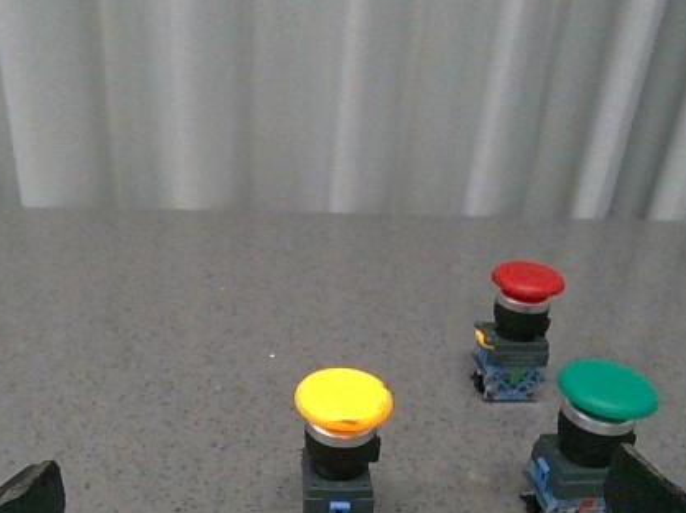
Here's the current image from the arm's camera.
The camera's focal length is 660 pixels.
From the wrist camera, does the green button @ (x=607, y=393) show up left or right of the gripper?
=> Right
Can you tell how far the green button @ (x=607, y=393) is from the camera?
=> 26.7 cm
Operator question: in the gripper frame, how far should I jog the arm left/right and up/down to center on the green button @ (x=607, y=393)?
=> Right by 13.3 cm, down by 8.4 cm
